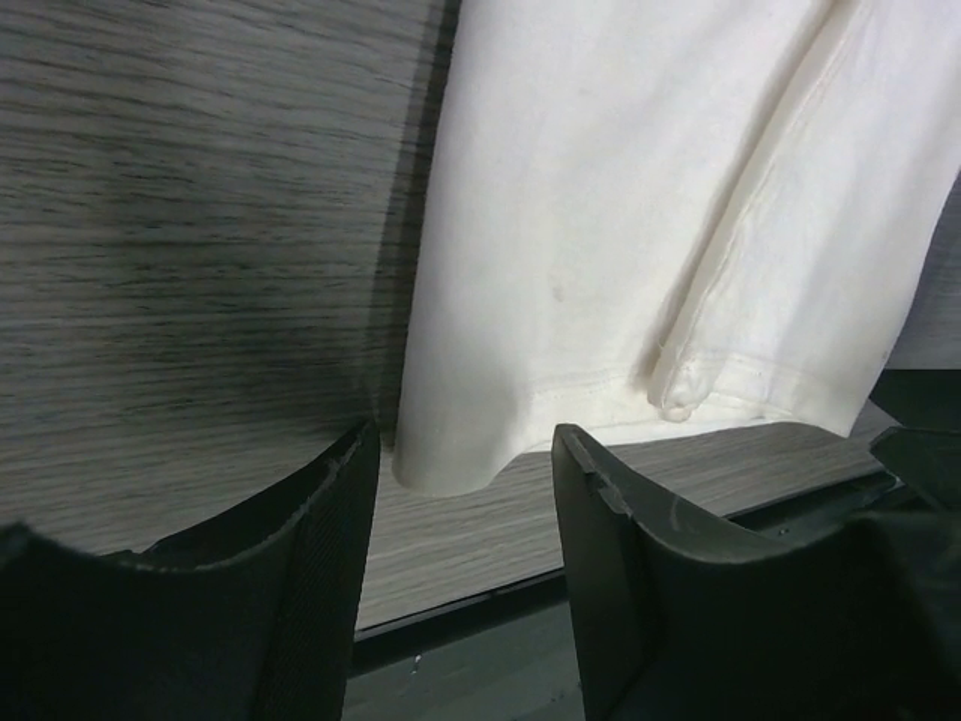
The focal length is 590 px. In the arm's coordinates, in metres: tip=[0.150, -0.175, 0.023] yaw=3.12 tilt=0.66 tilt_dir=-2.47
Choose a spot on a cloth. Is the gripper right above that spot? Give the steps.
Cloth: at (685, 196)
Spot straight below the gripper: (462, 429)
Error right in the picture ≈ 0.076 m
Error up in the picture ≈ 0.051 m
Picture right, in the arm's axes = (cos(yaw), sin(yaw)) = (cos(3.12), sin(3.12)) = (-1.000, 0.022)
Picture up, in the arm's axes = (-sin(yaw), cos(yaw)) = (-0.022, -1.000)
Move = error right * picture right + error up * picture up = 0.076 * (-1.000, 0.022) + 0.051 * (-0.022, -1.000) = (-0.077, -0.049) m
Goal = tip + move = (0.150, -0.175) + (-0.077, -0.049) = (0.073, -0.224) m
Distance to move = sqrt((-0.077)^2 + (-0.049)^2) = 0.091 m
Lined up (within 0.02 m)? 0.091 >= 0.02, so no
